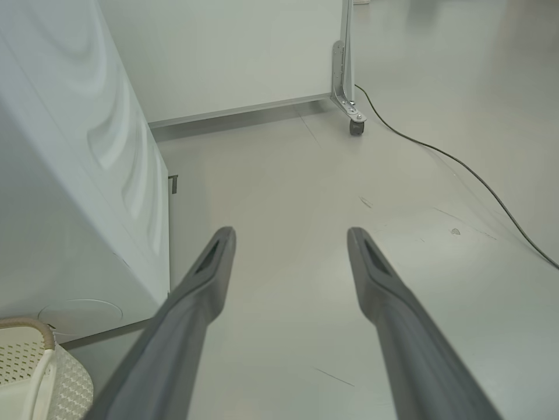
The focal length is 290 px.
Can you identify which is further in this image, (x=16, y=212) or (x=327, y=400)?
(x=327, y=400)

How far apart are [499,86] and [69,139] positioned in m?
1.369

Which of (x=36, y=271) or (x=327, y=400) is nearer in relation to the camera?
(x=36, y=271)

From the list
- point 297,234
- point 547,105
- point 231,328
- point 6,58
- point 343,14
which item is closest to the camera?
point 6,58

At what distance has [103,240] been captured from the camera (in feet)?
1.064

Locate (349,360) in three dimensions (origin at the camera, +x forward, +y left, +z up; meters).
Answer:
(0.421, -0.102, -0.222)

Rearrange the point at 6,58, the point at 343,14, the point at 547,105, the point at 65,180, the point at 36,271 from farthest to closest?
the point at 547,105
the point at 343,14
the point at 36,271
the point at 65,180
the point at 6,58

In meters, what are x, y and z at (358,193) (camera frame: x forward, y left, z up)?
(0.695, -0.192, 0.040)

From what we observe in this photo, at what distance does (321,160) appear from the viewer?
2.624 feet

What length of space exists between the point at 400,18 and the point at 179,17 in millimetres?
1765

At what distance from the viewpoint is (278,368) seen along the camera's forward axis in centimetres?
42.0

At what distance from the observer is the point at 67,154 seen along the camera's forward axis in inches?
10.98

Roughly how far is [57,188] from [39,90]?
91 mm

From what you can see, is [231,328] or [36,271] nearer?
[36,271]

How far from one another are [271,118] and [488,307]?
31.04 inches

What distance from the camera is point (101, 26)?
1.541 feet

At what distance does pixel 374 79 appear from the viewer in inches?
45.75

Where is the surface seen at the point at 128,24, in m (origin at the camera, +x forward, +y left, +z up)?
(0.666, 0.359, 0.440)

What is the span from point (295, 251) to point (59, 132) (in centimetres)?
42.3

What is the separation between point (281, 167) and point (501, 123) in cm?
71.0

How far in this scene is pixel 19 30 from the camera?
23.7 centimetres

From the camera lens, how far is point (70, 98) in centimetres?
31.0

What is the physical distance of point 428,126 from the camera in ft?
2.919
